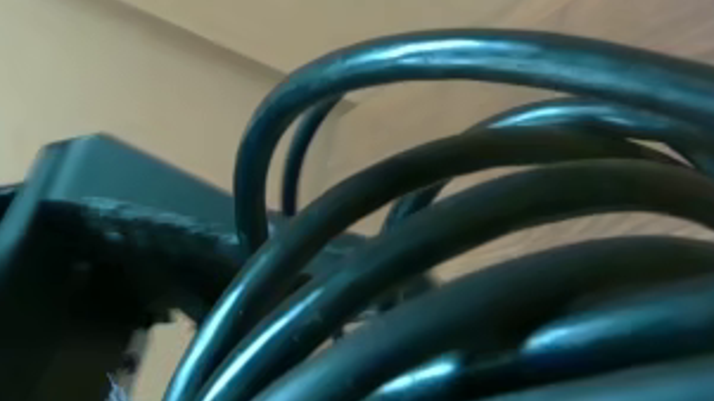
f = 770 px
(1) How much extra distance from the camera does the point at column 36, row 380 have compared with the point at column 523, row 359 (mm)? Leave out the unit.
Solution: 79
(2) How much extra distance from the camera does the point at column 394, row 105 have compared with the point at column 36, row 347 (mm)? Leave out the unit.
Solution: 871
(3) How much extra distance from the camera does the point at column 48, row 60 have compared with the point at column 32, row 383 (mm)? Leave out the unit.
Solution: 863
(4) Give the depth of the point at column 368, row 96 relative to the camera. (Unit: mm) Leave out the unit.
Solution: 1107
